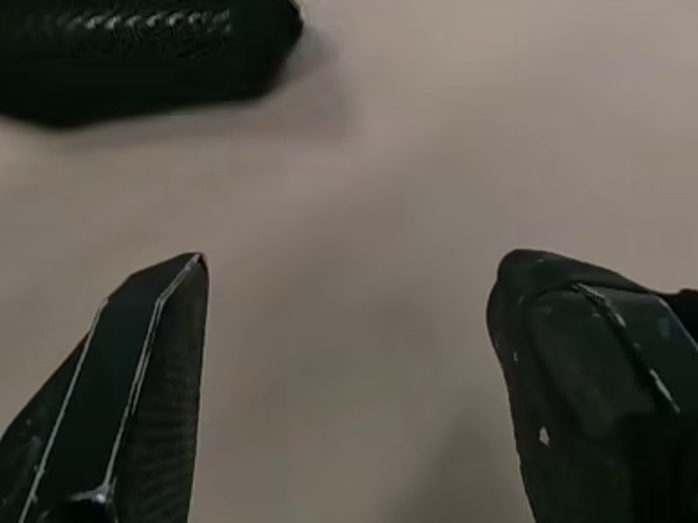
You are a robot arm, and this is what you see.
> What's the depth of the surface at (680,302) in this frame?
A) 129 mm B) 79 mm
B)
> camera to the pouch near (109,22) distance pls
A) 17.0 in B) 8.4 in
B)
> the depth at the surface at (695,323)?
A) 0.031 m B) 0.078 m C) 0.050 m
B)
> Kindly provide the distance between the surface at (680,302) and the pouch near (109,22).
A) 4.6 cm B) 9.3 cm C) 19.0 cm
C)
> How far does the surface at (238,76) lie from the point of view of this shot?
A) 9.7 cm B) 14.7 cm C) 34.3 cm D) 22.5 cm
D)
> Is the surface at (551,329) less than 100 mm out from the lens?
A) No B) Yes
B)
